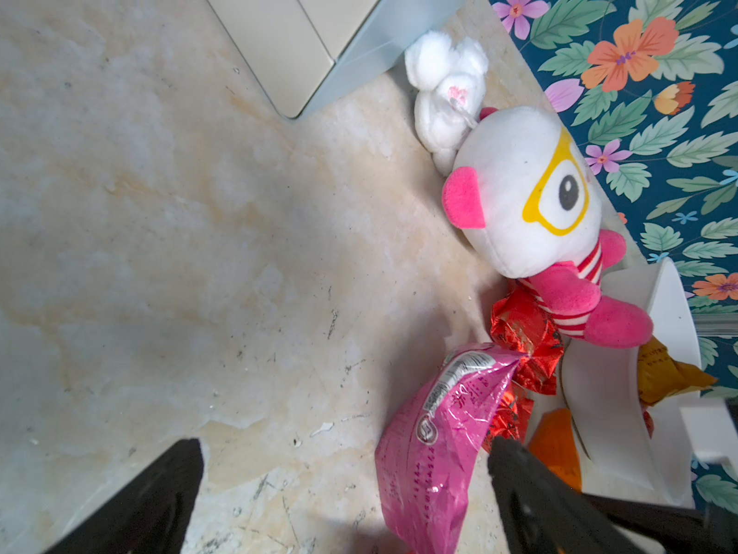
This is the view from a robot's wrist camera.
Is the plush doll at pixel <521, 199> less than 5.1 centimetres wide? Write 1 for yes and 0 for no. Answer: 0
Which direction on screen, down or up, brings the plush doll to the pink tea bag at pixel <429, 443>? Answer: Down
